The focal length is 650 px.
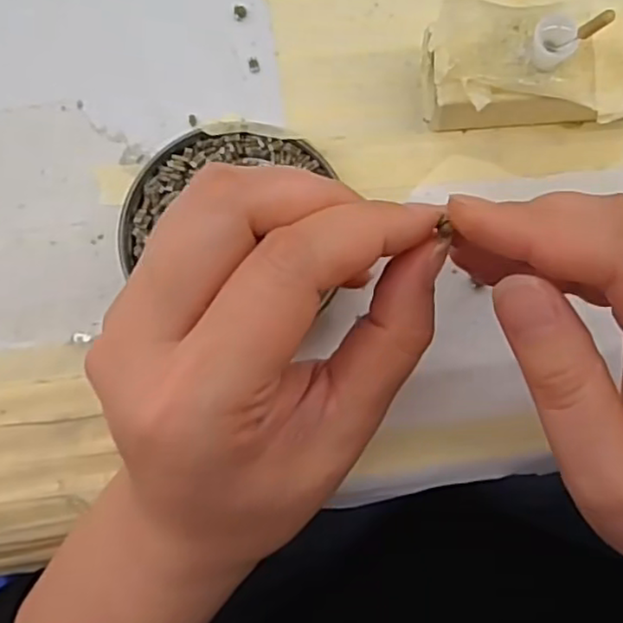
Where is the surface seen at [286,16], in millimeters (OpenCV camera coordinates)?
(-8, -114, 249)

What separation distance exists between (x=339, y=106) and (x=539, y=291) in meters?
0.131

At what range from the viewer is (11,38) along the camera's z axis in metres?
0.264

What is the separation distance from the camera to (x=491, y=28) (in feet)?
0.670

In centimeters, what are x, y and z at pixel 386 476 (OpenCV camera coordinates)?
(3.0, 6.0, 25.0)

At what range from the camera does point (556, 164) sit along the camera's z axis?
232mm

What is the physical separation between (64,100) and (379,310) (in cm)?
16.2

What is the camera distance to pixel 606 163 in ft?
0.752

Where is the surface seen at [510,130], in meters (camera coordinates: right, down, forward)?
(0.077, -0.070, 0.235)

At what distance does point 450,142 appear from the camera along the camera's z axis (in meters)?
0.239

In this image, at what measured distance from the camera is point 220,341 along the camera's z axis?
147 millimetres

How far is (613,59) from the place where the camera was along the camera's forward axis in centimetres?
19.8

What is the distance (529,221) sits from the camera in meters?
0.147

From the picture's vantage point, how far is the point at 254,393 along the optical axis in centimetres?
15.0
